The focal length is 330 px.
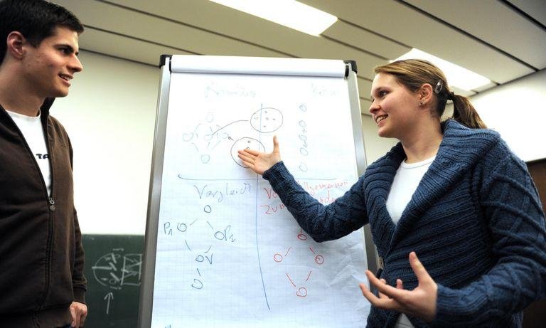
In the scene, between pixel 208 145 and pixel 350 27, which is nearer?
pixel 208 145

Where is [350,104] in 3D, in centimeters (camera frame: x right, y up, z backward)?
(28, 22, -120)

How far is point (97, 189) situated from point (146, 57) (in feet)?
3.70

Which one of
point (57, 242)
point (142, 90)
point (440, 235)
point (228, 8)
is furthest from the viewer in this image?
point (142, 90)

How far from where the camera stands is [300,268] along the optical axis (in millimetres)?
1006

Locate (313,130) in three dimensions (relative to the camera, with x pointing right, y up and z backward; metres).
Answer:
(0.14, 0.12, -1.15)

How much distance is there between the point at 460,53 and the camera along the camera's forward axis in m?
2.77

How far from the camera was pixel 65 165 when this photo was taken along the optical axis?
39.6 inches

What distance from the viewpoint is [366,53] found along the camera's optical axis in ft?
9.03

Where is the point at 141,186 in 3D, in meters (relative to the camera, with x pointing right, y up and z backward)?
(-1.04, -0.17, -2.62)

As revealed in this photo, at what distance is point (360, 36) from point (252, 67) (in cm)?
164

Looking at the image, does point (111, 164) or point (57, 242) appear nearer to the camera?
point (57, 242)

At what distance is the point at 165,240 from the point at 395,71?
0.84 m

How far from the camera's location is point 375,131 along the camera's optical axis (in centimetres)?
412

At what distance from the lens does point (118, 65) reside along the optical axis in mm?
2734

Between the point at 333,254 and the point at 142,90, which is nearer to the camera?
the point at 333,254

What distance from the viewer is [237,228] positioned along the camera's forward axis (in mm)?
1014

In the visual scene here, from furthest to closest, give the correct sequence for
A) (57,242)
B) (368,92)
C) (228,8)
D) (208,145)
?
(368,92) > (228,8) > (208,145) > (57,242)

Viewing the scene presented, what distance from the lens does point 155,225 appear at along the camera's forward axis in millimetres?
983

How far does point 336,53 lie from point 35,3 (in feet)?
7.11

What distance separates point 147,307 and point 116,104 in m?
2.15

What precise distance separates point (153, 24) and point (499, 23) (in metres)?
2.49

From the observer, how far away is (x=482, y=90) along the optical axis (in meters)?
3.50
